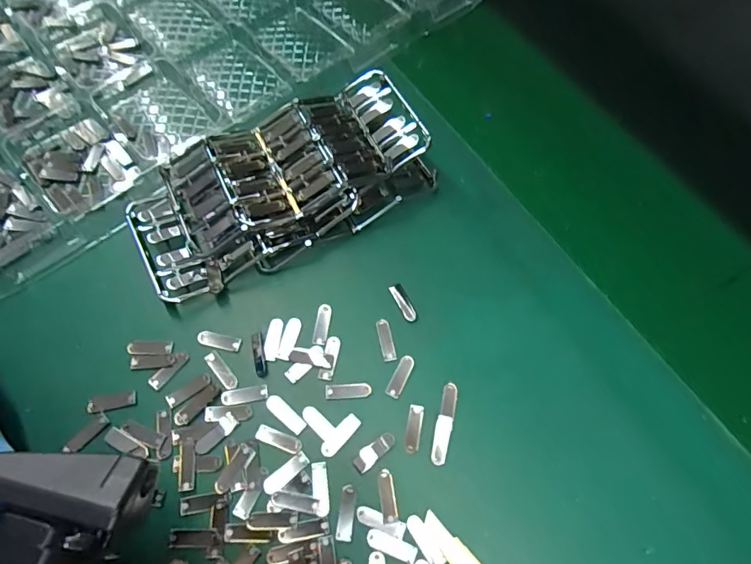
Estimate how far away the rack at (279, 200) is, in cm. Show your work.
Edges: (138, 252), (428, 130)
Physical span ≈ 22.9 cm
Span in the image = √((428 − 138)² + (252 − 130)²) = 315 px
Focal length ≈ 470 px
Depth = focal length × physical span / span in the image = 470 × 22.9 / 315 = 34.2 cm
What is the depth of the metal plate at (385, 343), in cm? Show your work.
Edges: (381, 318), (391, 361)
Physical span ≈ 2.9 cm
Span in the image = √((391 − 381)² + (361 − 318)²) = 44 px
Depth = focal length × physical span / span in the image = 470 × 2.9 / 44 = 31.0 cm
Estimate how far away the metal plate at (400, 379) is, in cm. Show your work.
Edges: (410, 356), (391, 397)
Physical span ≈ 2.9 cm
Span in the image = √((410 − 391)² + (397 − 356)²) = 45 px
Depth = focal length × physical span / span in the image = 470 × 2.9 / 45 = 30.3 cm
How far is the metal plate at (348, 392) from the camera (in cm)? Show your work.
Edges: (325, 393), (372, 390)
Physical span ≈ 2.9 cm
Span in the image = √((372 − 325)² + (393 − 390)²) = 47 px
Depth = focal length × physical span / span in the image = 470 × 2.9 / 47 = 29.0 cm
